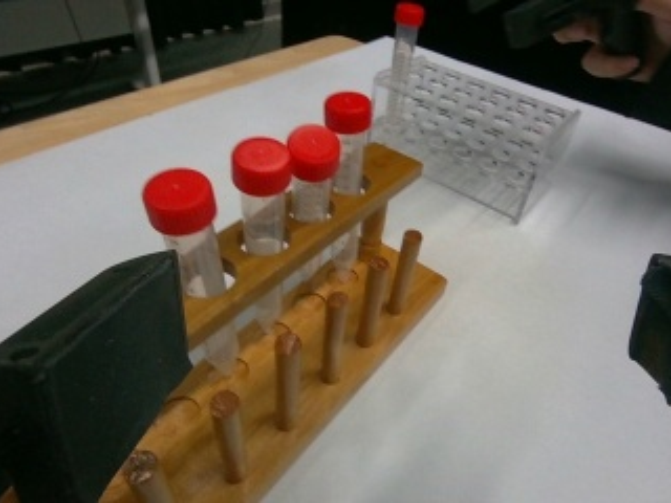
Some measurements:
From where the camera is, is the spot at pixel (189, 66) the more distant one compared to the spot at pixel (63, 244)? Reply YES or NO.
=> YES.
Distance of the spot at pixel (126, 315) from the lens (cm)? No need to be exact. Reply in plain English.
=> Estimated at 7 cm.
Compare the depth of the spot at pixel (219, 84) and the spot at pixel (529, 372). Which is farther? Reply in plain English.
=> The spot at pixel (219, 84).
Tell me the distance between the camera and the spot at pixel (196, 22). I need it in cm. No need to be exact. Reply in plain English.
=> About 227 cm.
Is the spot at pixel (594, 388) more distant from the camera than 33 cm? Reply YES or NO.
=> NO.
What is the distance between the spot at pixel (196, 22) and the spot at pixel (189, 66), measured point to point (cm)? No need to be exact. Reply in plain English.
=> Roughly 34 cm.
